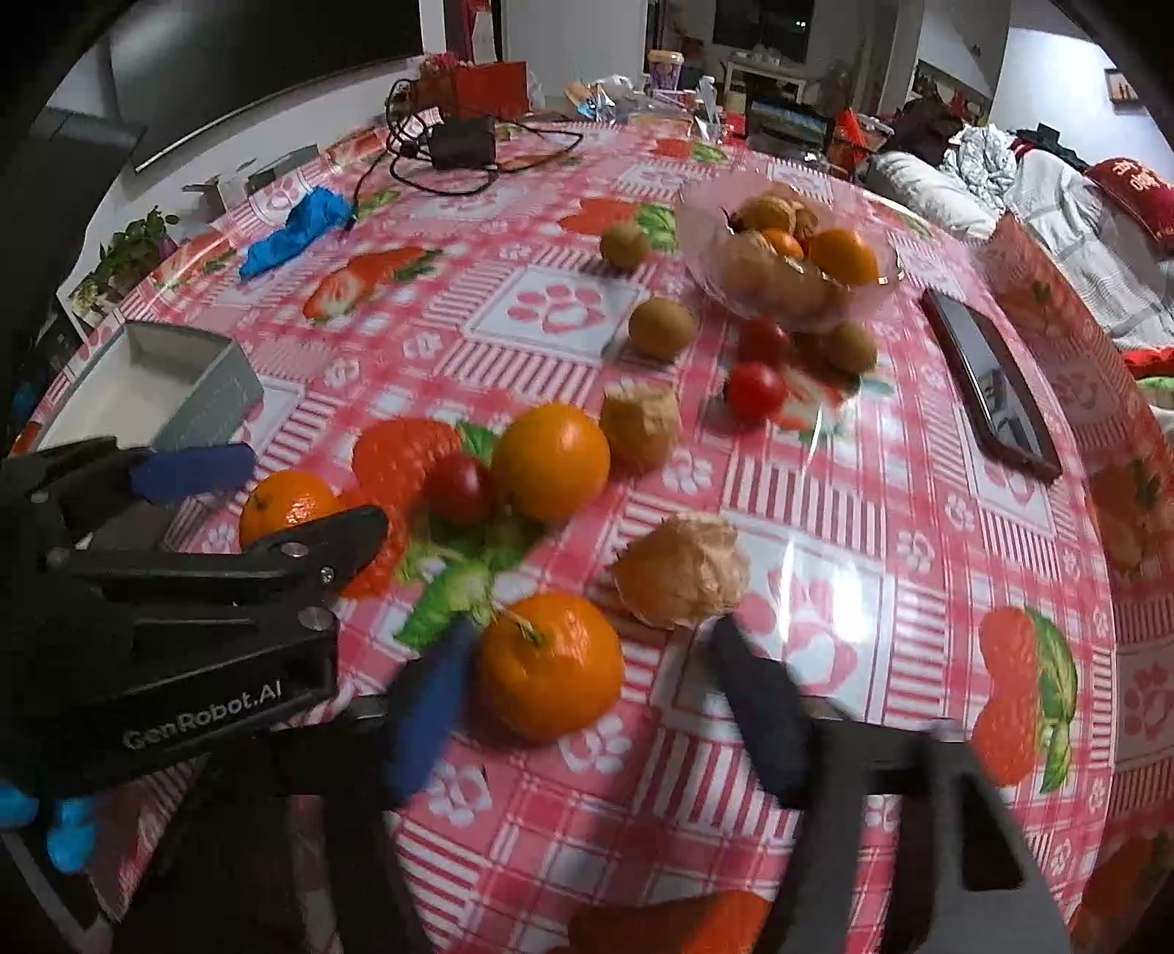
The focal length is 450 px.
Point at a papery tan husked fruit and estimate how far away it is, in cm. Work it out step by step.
Position in the image: (642, 415)
Endpoints: (640, 383), (640, 472)
Apparent span = 472 - 383 = 89 px
Actual span ≈ 2.9 cm
Depth = focal length × actual span / apparent span = 450 × 2.9 / 89 = 14.7 cm
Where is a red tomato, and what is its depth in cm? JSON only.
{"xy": [756, 392], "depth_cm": 15.4}
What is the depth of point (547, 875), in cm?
8.6
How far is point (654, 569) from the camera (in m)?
0.115
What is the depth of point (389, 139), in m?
0.389
